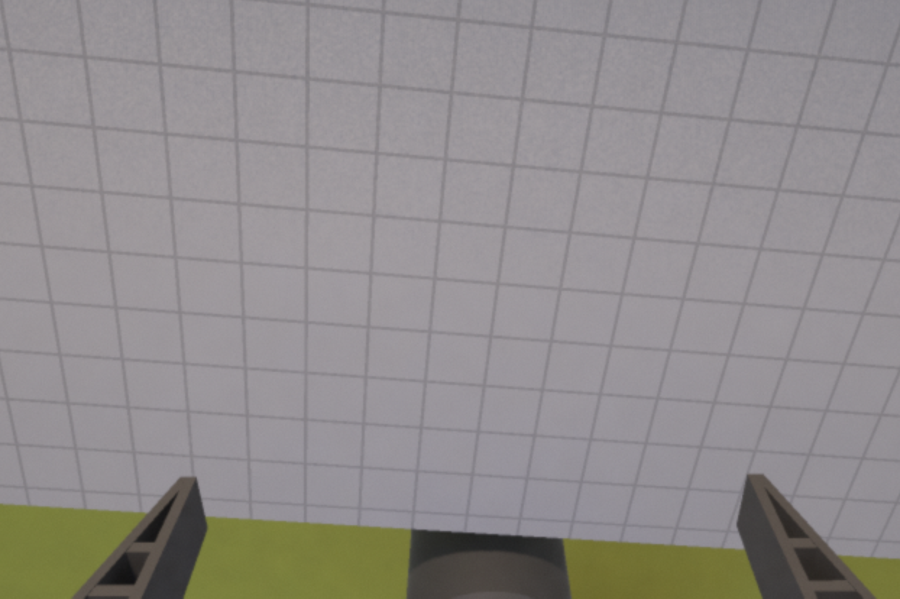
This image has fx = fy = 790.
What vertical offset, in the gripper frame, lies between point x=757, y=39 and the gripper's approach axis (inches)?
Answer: 1.3 in up.
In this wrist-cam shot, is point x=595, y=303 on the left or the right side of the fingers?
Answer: Right.
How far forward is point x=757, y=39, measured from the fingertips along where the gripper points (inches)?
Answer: Roughly 7.3 in.
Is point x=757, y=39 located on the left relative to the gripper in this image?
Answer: No.
